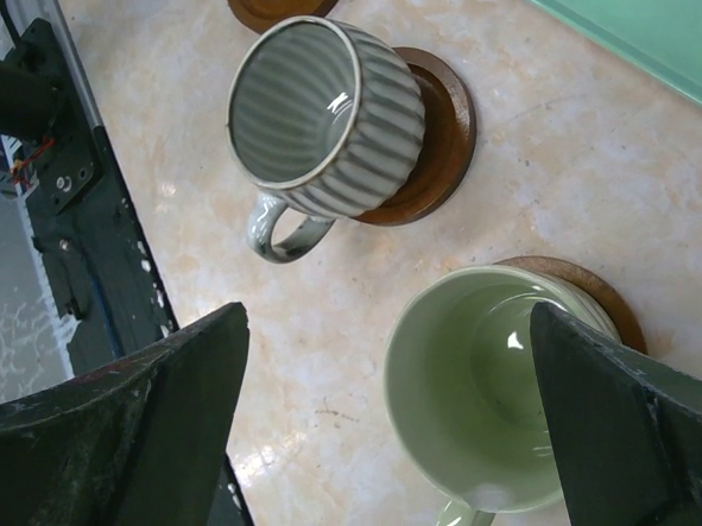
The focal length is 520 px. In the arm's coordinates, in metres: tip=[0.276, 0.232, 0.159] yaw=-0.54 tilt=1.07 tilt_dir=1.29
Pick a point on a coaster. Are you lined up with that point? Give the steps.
Coaster: at (429, 188)
Going straight down, the gripper lands at: (501, 317)
Gap right in the image ≈ -0.040 m
Gap up in the image ≈ 0.073 m
Image right, in the arm's axes = (cos(yaw), sin(yaw)) = (cos(-0.54), sin(-0.54)) = (0.858, -0.514)
Image up, in the arm's axes = (-sin(yaw), cos(yaw)) = (0.514, 0.858)
Move = gap right * image right + gap up * image up = -0.040 * (0.858, -0.514) + 0.073 * (0.514, 0.858) = (0.003, 0.083) m
Goal = tip + move = (0.276, 0.232) + (0.003, 0.083) = (0.279, 0.315) m
Distance to move = sqrt(0.003^2 + 0.083^2) = 0.083 m
Lined up (within 0.02 m)? 0.083 >= 0.02, so no
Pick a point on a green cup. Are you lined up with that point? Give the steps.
Green cup: at (463, 401)
Going straight down, the gripper lands at: (501, 317)
Gap right in the image ≈ -0.012 m
Gap up in the image ≈ -0.041 m
Image right, in the arm's axes = (cos(yaw), sin(yaw)) = (cos(-0.54), sin(-0.54)) = (0.858, -0.514)
Image up, in the arm's axes = (-sin(yaw), cos(yaw)) = (0.514, 0.858)
Move = gap right * image right + gap up * image up = -0.012 * (0.858, -0.514) + (-0.041) * (0.514, 0.858) = (-0.031, -0.029) m
Goal = tip + move = (0.276, 0.232) + (-0.031, -0.029) = (0.245, 0.203) m
Distance to move = sqrt((-0.031)^2 + (-0.029)^2) = 0.042 m
Lined up (within 0.02 m)? 0.042 >= 0.02, so no
